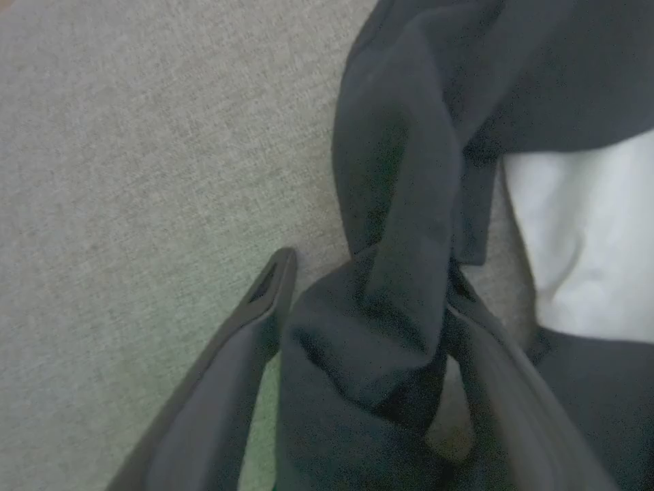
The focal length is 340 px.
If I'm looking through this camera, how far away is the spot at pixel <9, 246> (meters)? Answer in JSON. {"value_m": 0.126}
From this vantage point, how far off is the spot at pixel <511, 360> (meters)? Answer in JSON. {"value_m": 0.069}
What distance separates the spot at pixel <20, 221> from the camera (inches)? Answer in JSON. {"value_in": 4.9}
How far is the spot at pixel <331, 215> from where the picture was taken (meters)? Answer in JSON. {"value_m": 0.098}
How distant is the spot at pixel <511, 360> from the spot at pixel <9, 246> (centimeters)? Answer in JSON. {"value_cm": 16.9}
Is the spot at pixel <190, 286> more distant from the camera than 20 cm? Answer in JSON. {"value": false}
